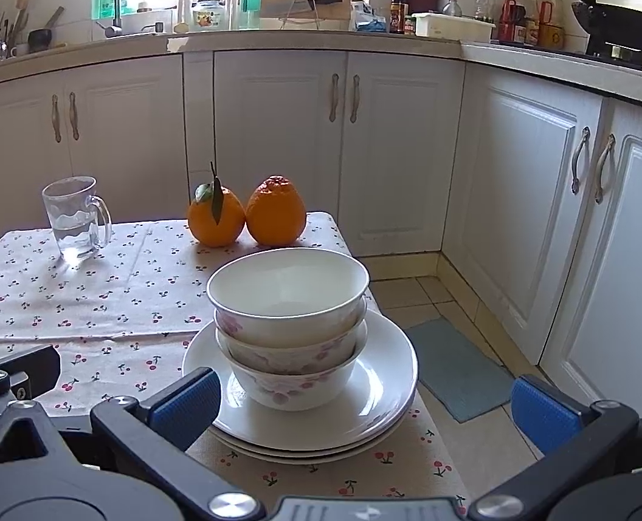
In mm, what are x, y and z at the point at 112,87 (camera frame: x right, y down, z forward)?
(-609, -492, 1136)

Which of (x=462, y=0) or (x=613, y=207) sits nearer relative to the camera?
(x=613, y=207)

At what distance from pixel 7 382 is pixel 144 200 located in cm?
129.4

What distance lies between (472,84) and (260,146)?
2.178 feet

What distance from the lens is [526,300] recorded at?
1.070 metres

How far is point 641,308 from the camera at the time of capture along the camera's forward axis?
2.258 feet

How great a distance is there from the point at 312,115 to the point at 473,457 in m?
1.021

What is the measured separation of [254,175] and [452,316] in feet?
2.502

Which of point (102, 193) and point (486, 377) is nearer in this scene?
point (486, 377)

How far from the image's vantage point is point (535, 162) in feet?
3.217

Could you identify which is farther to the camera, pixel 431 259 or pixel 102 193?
pixel 431 259

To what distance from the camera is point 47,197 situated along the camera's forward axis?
0.520m

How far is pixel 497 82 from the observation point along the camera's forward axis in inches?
43.36

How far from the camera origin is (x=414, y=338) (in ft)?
4.293

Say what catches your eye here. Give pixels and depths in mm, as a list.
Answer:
- bowls (289,322): 264 mm
- floor mat (459,367): 1195 mm

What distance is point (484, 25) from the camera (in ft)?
4.087

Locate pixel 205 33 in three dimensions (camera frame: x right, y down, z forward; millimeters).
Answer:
(-324, -612, 1089)

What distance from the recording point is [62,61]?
3.409 ft
